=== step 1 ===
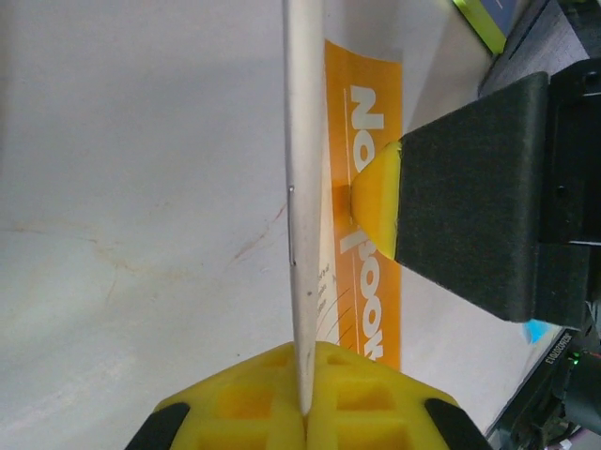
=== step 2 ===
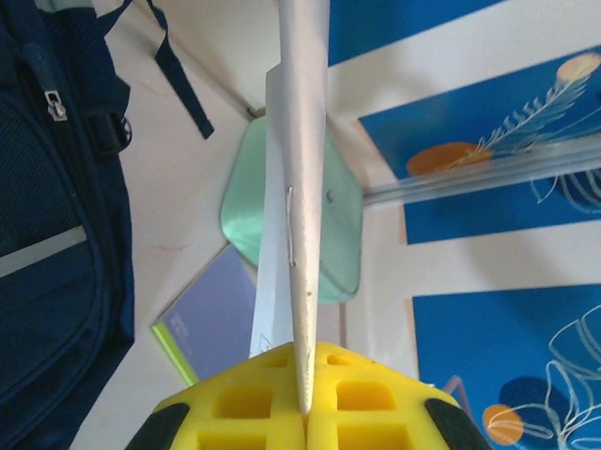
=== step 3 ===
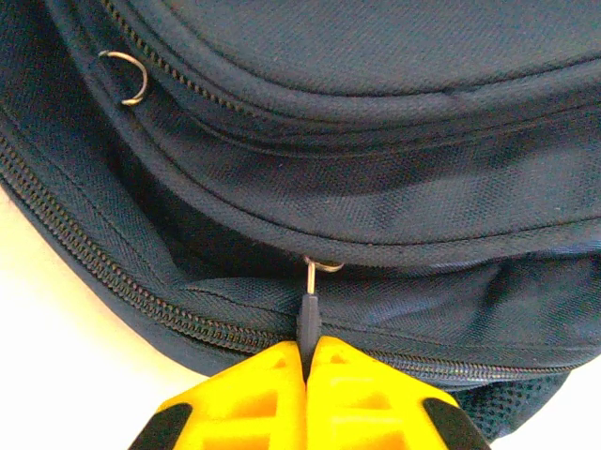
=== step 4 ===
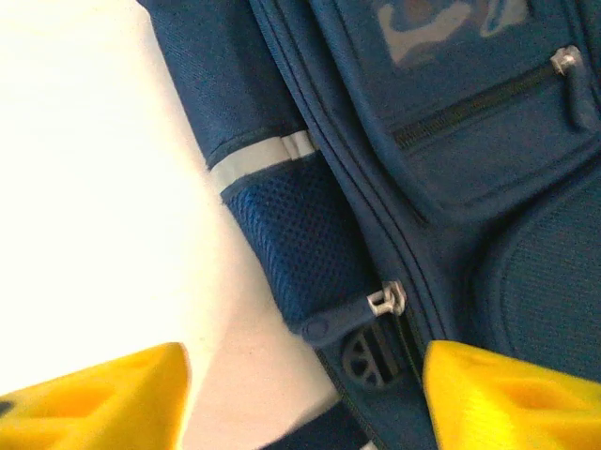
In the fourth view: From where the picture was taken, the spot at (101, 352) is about 16 cm away.
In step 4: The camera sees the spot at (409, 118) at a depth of 14 cm.
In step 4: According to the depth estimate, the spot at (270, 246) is 15 cm from the camera.
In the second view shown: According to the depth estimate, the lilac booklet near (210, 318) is 41 cm from the camera.
